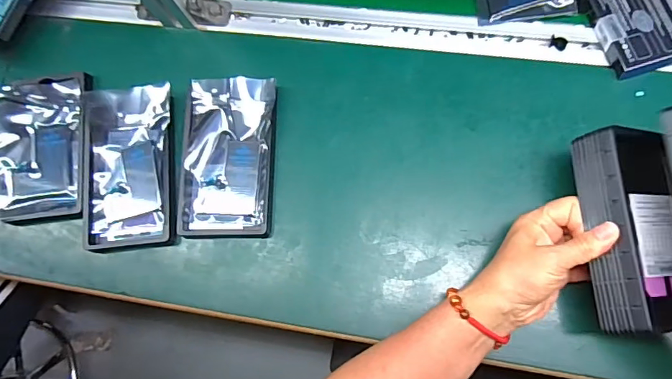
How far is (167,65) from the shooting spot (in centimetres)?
52.5

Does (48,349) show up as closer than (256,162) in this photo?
No

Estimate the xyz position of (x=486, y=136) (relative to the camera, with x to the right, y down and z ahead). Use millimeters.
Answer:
(148, -51, 447)

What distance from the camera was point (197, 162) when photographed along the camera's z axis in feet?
1.59

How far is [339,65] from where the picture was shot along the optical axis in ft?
1.63

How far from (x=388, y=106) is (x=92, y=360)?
1083 millimetres

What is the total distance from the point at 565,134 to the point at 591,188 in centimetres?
9.5

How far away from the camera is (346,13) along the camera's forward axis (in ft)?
1.70

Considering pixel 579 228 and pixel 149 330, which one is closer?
pixel 579 228

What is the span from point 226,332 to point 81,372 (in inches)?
14.76

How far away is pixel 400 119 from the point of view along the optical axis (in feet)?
1.53

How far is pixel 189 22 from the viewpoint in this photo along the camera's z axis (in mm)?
531

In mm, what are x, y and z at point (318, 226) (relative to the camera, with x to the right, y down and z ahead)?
(-16, 37, 457)

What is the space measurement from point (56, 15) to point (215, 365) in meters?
0.83

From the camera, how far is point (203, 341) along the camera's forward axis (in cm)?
113.5

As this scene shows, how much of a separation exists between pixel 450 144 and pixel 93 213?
1.219 ft

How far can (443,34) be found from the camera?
1.618ft

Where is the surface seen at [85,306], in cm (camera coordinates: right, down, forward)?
(-67.2, 32.0, 126.2)

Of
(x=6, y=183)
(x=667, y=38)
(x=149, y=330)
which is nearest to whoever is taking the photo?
(x=667, y=38)

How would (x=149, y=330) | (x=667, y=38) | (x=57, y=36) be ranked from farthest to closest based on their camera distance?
(x=149, y=330) > (x=57, y=36) > (x=667, y=38)

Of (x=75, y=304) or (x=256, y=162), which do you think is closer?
(x=256, y=162)

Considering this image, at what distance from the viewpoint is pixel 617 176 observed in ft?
1.12

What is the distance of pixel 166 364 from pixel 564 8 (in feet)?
3.67
